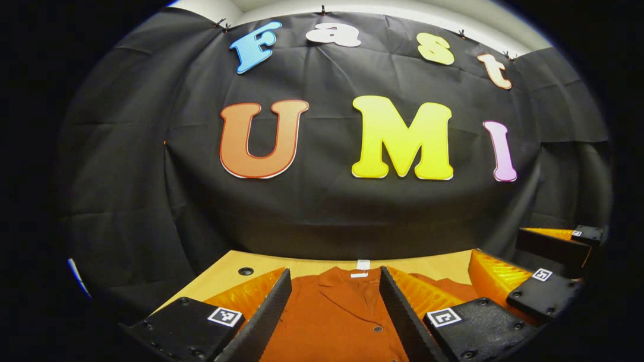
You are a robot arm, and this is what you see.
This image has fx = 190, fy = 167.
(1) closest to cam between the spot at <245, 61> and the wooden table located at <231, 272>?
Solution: wooden table located at <231, 272>
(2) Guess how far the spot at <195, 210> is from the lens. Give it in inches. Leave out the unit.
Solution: 24.1
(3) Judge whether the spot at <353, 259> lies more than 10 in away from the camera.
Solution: yes
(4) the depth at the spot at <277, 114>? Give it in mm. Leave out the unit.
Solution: 584
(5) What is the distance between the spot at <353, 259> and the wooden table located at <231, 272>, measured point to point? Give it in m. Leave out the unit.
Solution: 0.416
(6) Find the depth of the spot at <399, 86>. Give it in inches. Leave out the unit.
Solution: 21.8
